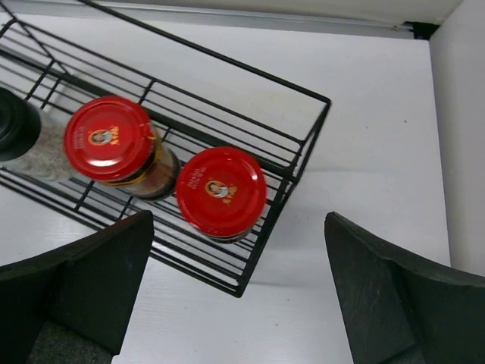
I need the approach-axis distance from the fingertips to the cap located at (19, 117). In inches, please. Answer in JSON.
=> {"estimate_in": 4.6}
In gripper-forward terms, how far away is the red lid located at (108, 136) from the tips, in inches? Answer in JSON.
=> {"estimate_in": 3.2}
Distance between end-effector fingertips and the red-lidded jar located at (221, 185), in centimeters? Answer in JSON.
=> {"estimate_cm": 6.7}
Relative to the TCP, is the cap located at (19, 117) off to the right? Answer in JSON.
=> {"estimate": false}
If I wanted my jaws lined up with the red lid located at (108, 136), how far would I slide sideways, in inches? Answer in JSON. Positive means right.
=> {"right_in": -3.9}
